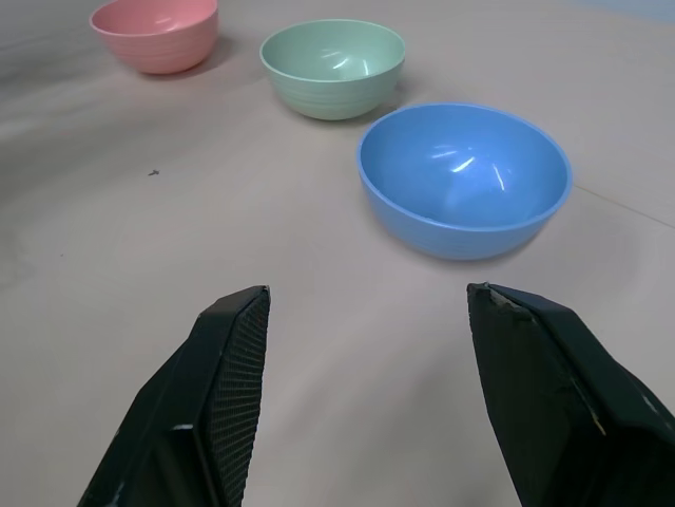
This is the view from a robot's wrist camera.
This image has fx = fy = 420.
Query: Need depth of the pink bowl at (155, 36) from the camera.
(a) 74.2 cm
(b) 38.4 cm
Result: (b)
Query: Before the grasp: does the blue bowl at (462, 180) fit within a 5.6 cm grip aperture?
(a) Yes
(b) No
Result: (b)
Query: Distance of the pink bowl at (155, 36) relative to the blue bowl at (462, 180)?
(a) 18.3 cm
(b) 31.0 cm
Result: (b)
